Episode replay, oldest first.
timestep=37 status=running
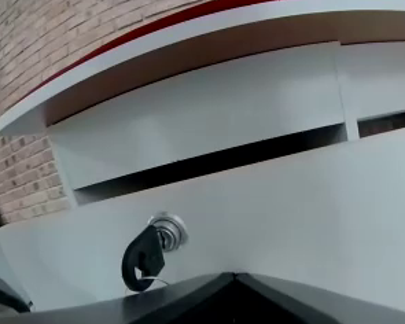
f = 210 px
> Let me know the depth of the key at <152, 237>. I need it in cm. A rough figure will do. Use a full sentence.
The key at <152, 237> is at a depth of 11 cm.
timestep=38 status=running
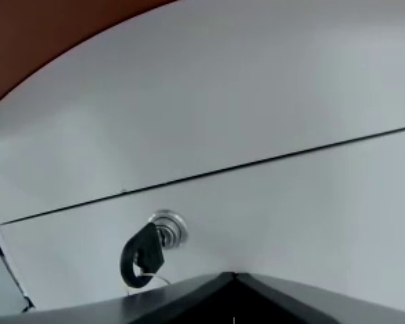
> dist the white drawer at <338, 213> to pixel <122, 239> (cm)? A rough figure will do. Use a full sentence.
The estimated distance from pixel <122, 239> to the white drawer at <338, 213> is 12 cm.
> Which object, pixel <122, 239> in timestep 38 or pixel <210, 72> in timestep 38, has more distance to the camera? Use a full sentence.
Of the pair pixel <122, 239> in timestep 38 and pixel <210, 72> in timestep 38, the one farther out is pixel <122, 239> in timestep 38.
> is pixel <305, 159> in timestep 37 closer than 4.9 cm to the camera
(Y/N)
N
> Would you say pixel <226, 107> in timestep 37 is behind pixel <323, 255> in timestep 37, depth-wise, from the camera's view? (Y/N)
Y
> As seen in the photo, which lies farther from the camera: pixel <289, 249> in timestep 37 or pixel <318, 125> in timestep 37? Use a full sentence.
As for pixel <289, 249> in timestep 37 and pixel <318, 125> in timestep 37, the farther away is pixel <318, 125> in timestep 37.
